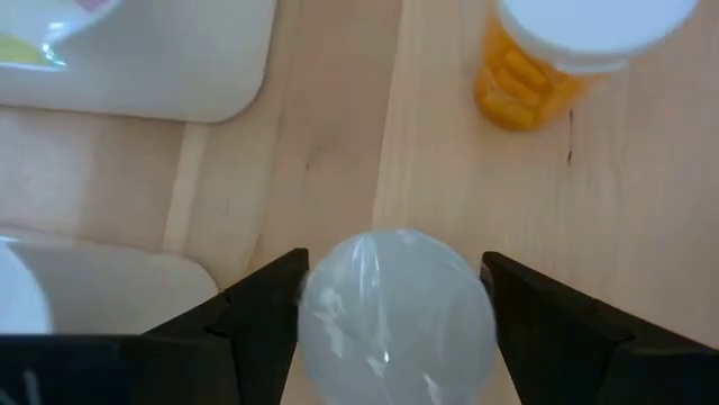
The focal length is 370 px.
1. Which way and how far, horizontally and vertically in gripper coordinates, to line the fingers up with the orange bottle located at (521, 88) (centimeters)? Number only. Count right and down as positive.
[4, -5]
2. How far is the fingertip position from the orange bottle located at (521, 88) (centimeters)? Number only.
7
